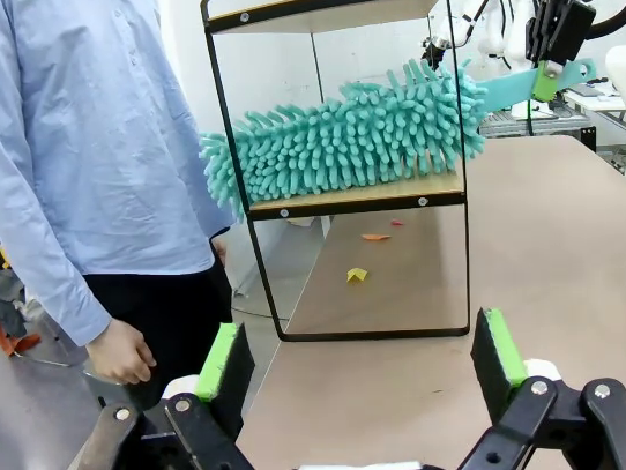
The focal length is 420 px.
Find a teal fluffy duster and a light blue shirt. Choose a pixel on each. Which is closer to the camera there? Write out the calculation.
Teal fluffy duster: pixel (351, 143), depth ~ 35.3 cm
Light blue shirt: pixel (64, 125), depth ~ 46.6 cm
Comparison: 35.3 < 46.6
Closer: teal fluffy duster
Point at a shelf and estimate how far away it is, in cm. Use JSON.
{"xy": [340, 194], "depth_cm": 38.3}
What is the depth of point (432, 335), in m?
0.416
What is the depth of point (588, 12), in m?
0.278
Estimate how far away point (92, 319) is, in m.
0.472
